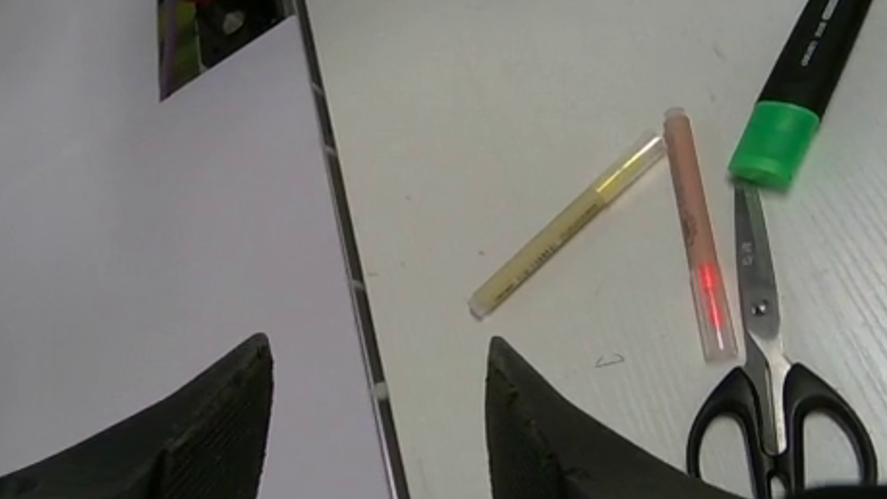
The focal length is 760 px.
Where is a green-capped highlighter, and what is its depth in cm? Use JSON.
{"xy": [783, 124], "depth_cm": 31.5}
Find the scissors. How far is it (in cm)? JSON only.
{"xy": [770, 395], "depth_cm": 29.1}
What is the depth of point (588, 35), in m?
0.400
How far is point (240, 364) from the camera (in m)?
0.127
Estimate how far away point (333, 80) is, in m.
0.483
